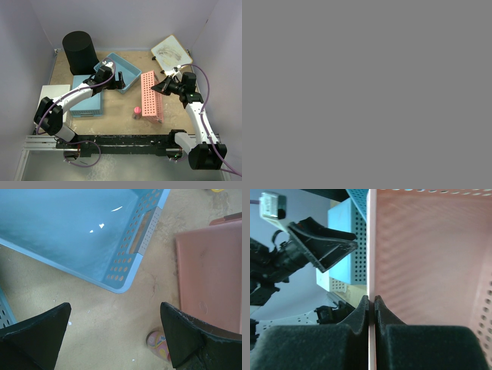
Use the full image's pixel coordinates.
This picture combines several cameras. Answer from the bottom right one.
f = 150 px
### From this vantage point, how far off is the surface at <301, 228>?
The surface at <301, 228> has a depth from the camera of 25.7 centimetres.

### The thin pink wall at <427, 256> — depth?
The thin pink wall at <427, 256> is at a depth of 21.7 centimetres.

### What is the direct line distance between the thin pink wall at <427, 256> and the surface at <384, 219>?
A straight line from the thin pink wall at <427, 256> to the surface at <384, 219> would be 8.4 centimetres long.

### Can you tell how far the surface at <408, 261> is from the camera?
Looking through the camera, the surface at <408, 261> is about 21.3 centimetres away.

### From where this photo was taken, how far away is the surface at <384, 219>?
The surface at <384, 219> sits 19.3 centimetres from the camera.

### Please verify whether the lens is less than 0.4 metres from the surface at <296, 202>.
No

